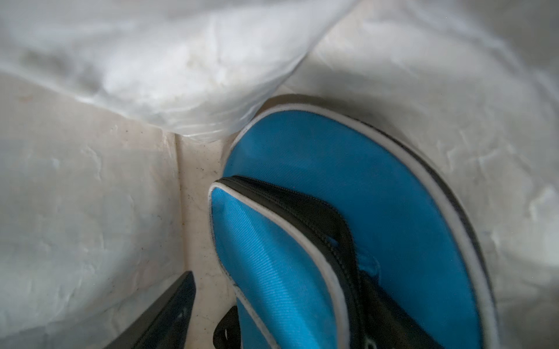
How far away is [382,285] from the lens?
78mm

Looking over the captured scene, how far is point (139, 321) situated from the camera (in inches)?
2.61

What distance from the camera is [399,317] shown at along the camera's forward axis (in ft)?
0.217

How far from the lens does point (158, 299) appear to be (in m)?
0.074

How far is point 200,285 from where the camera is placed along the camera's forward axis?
196 millimetres

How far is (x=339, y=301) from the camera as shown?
70 millimetres

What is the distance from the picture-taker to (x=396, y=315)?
0.067m
